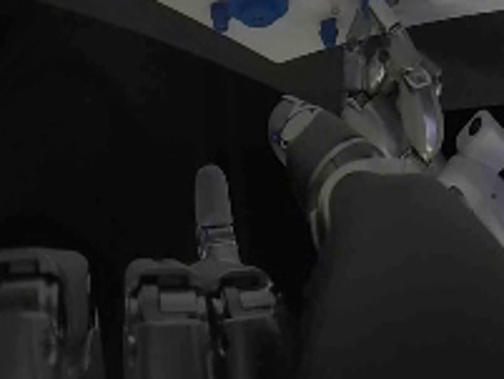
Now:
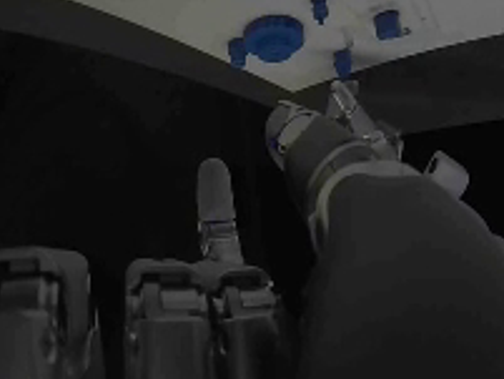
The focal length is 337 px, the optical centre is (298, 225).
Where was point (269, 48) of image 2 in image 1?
[253, 13]
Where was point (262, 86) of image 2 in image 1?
[245, 55]
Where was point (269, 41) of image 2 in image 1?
[252, 4]
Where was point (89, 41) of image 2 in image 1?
[69, 1]
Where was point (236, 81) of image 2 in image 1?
[220, 49]
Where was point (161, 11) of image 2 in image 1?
out of view
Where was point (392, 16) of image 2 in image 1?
out of view
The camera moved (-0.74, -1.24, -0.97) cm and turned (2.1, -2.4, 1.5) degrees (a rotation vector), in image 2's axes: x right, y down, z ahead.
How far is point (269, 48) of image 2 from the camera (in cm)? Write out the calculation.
Same point in image 1: (253, 13)
Lens distortion: too large to triangulate
Depth ≈ 32.3 cm
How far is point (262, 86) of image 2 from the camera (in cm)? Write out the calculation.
Same point in image 1: (245, 55)
Lens distortion: too large to triangulate
Depth ≈ 48.5 cm
